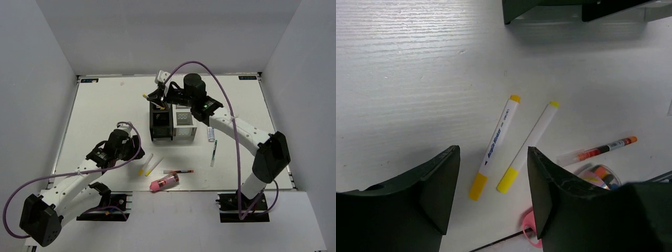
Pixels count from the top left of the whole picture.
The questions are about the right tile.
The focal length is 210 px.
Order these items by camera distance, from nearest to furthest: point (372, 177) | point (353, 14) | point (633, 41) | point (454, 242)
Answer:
point (353, 14) < point (372, 177) < point (454, 242) < point (633, 41)

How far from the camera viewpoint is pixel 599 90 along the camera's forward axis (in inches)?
10.60

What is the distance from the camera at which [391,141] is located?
0.188 m

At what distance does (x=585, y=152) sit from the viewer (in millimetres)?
280

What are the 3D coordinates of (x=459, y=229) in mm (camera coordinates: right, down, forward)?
(-47, 116, 233)

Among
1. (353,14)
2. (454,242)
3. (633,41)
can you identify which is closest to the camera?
(353,14)

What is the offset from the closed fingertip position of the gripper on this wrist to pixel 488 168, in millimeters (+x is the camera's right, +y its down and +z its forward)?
(-8, 28, 81)

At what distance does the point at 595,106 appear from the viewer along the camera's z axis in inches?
10.72

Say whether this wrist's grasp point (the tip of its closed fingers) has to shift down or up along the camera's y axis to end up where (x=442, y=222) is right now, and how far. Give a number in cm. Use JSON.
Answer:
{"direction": "down", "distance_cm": 3.3}

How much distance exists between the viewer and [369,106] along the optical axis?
0.175 meters

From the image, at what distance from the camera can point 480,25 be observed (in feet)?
0.642

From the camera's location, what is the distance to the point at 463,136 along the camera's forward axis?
21.2cm

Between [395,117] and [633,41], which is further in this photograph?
[633,41]

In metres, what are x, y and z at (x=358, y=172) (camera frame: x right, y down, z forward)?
(-0.127, 0.039, 0.182)

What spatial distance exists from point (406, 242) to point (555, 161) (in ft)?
0.722

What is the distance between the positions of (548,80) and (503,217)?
0.566 feet

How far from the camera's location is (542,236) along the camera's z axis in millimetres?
90

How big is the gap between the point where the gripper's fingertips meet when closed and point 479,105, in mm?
76

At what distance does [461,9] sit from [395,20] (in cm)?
5.8

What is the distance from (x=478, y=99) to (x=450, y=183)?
0.109 meters

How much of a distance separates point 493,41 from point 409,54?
0.263 ft

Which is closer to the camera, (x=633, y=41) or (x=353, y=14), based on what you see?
(x=353, y=14)

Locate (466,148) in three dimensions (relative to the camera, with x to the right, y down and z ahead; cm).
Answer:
(-3.6, 2.2, 21.6)

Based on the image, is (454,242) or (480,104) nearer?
(480,104)

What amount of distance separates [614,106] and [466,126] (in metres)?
0.210

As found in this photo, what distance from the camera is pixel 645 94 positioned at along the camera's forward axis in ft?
1.002

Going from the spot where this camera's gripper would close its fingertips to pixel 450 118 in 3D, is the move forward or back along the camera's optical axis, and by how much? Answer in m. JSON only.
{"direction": "forward", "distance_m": 0.054}
